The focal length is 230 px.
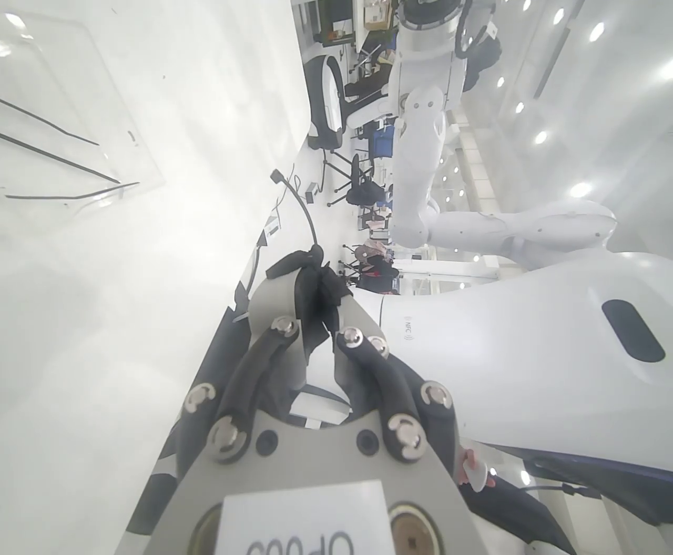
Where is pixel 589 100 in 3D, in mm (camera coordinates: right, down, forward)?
(3976, -2631, 3506)

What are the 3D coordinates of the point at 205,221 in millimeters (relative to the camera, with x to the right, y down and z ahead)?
(-146, -67, 290)

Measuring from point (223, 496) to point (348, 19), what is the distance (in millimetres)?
3239

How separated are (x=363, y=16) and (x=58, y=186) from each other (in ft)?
7.218

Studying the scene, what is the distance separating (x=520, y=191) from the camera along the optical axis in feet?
13.955

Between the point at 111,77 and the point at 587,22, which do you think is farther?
the point at 587,22

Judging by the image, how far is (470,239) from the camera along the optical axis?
1.514 feet

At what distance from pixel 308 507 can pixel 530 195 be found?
5.640 metres

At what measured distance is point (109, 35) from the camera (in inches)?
7.29

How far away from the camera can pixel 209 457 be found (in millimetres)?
56

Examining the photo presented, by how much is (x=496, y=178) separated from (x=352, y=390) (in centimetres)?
594.2

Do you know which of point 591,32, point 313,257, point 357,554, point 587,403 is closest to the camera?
point 357,554

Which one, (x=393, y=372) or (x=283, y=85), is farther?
(x=283, y=85)

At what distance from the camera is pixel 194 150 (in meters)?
0.268

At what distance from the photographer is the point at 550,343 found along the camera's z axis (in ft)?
0.914

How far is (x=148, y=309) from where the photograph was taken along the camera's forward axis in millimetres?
226

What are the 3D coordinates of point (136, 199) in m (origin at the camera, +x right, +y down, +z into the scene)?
(-0.168, -0.069, 0.210)

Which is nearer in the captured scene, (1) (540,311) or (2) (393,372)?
(2) (393,372)

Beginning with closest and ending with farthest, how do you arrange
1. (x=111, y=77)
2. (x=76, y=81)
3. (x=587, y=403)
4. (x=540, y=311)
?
(x=76, y=81), (x=111, y=77), (x=587, y=403), (x=540, y=311)

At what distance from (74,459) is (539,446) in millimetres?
448

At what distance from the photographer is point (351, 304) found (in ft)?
0.362

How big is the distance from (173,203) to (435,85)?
0.386m

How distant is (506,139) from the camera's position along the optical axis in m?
4.660
